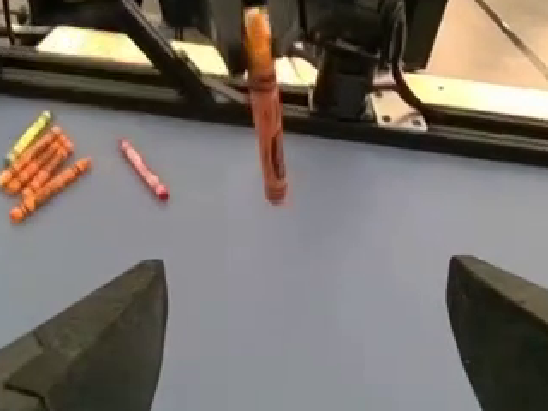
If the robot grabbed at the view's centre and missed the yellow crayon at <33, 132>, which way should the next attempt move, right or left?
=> Left
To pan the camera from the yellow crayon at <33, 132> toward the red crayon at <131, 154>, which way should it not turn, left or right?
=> Left
